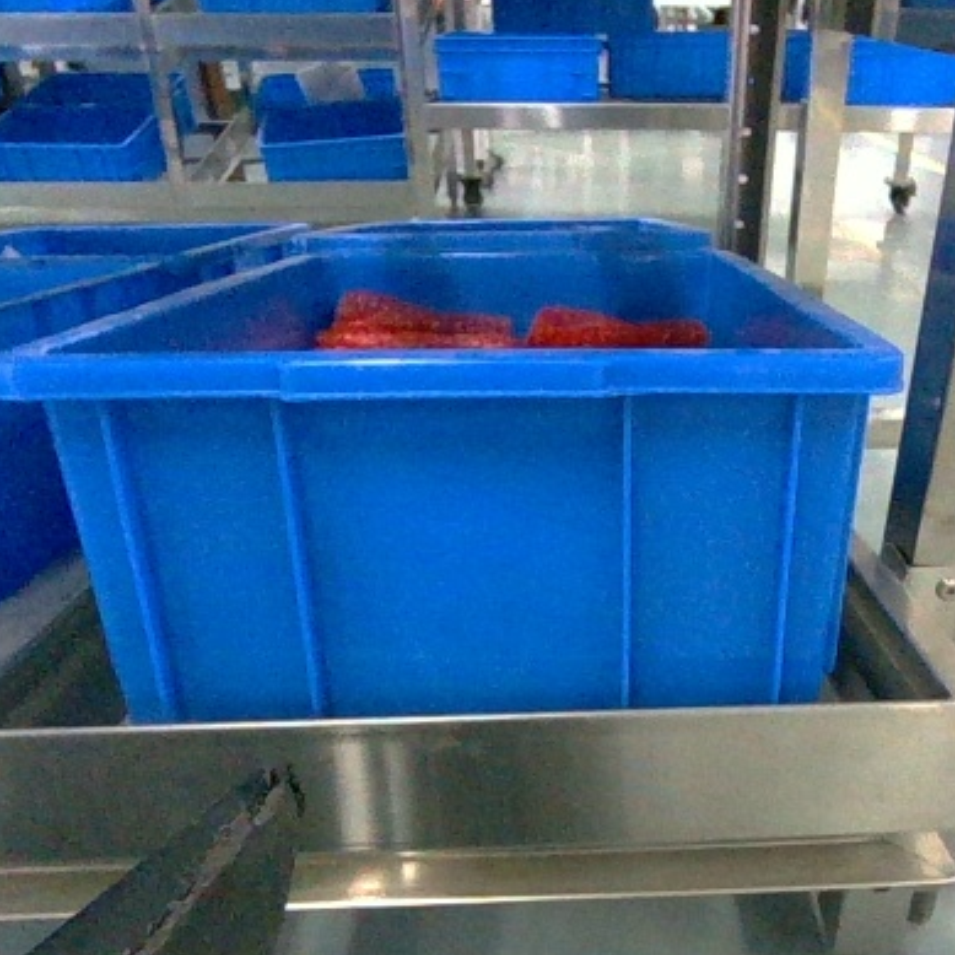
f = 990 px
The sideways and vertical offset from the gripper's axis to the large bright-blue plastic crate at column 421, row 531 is 8.5 cm left and 11.6 cm down.
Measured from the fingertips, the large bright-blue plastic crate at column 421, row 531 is 30.9 cm away.
